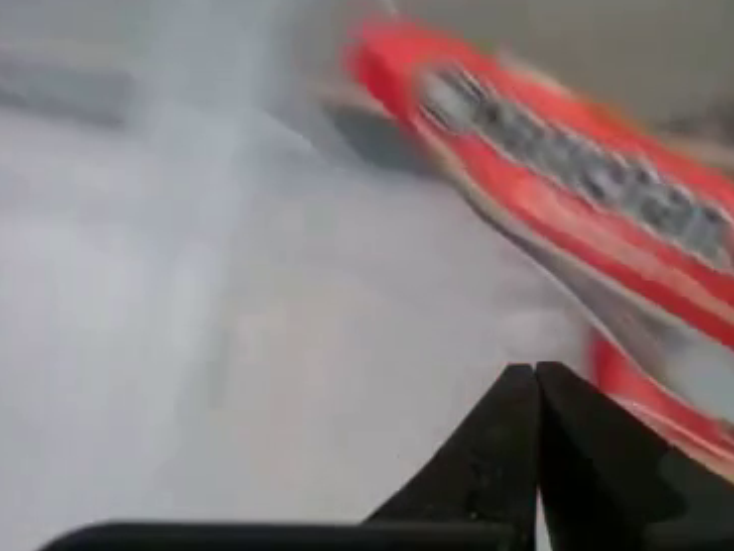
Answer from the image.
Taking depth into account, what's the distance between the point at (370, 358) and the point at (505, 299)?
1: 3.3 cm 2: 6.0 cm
2: 6.0 cm
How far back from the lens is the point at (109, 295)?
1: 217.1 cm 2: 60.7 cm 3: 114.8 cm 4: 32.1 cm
4: 32.1 cm
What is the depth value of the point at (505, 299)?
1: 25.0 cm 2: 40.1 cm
1: 25.0 cm
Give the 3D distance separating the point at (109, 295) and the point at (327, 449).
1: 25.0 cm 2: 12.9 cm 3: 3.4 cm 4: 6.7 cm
2: 12.9 cm
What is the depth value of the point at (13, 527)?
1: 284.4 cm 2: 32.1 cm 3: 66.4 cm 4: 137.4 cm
2: 32.1 cm
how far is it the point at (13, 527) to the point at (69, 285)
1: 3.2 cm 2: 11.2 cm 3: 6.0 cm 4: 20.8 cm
2: 11.2 cm
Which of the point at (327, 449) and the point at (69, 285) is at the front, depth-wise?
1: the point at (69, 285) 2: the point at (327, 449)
2: the point at (327, 449)
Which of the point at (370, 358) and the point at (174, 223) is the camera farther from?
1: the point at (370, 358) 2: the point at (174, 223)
2: the point at (174, 223)
